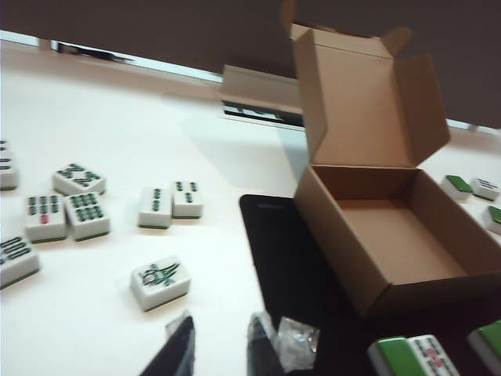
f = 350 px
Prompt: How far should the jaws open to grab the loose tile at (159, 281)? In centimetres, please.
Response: 4.8 centimetres

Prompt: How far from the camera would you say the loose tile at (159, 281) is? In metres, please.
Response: 0.307 metres

